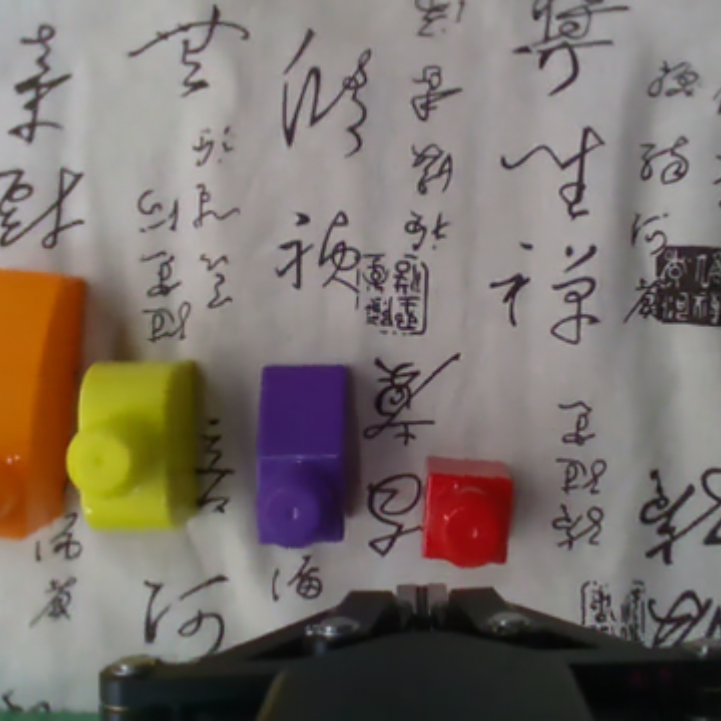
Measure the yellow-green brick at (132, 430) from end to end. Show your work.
True size ≈ 5.9 cm
Edge pixels: (132, 363), (132, 529)
Size in pixels = 529 − 363 = 166 px
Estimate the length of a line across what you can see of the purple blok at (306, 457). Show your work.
True size ≈ 3.0 cm
Edge pixels: (259, 457), (345, 457)
Size in pixels = 345 − 259 = 86 px
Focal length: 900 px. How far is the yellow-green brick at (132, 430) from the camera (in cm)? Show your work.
Distance from the camera = focal length × true size / size in pixels = 900 × 5.9 / 166 = 32.0 cm
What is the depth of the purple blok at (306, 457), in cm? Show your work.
Distance from the camera = focal length × true size / size in pixels = 900 × 3.0 / 86 = 31.4 cm
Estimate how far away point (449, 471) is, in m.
0.33
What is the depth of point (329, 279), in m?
0.35
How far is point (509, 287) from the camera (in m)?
0.35
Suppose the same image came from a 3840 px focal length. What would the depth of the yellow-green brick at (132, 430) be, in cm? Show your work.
Distance from the camera = focal length × true size / size in pixels = 3840 × 5.9 / 166 = 136.5 cm
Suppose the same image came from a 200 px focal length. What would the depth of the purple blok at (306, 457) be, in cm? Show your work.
Distance from the camera = focal length × true size / size in pixels = 200 × 3.0 / 86 = 7.0 cm
